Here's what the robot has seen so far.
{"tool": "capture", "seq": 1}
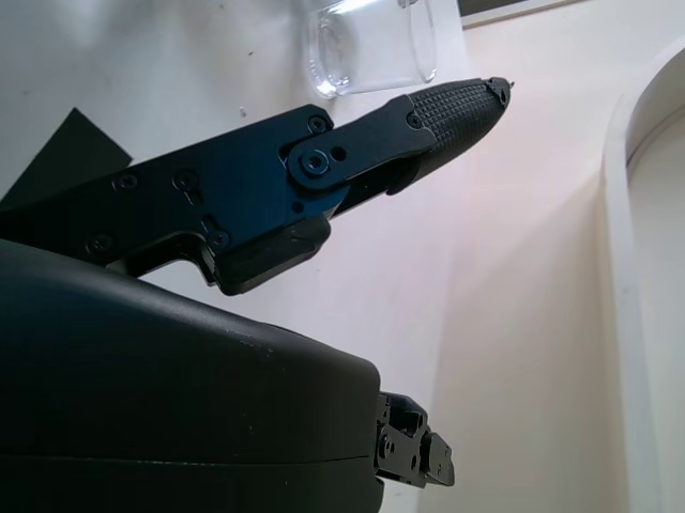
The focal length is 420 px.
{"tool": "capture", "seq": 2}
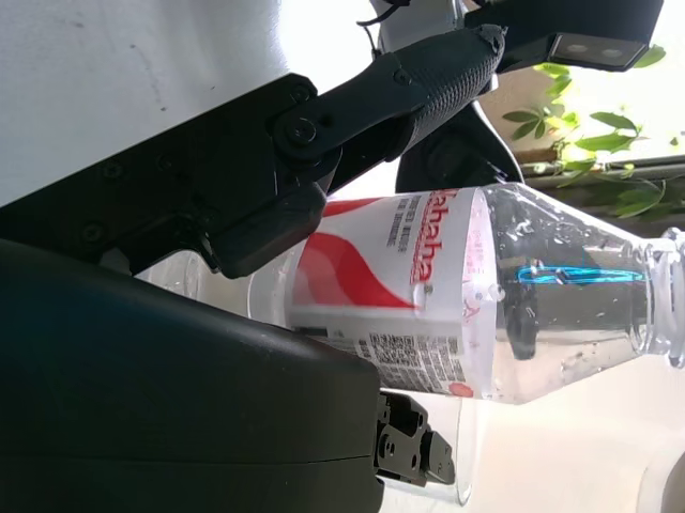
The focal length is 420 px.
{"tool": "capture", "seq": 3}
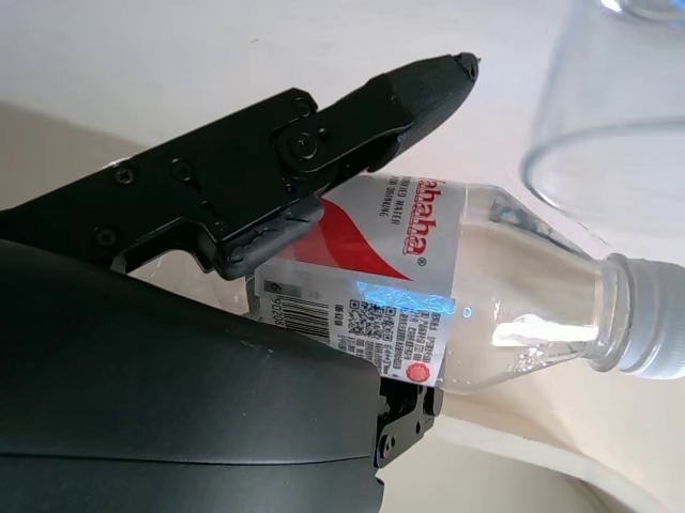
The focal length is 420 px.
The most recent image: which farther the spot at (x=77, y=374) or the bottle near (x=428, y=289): the bottle near (x=428, y=289)
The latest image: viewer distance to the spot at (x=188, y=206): 7.4 centimetres
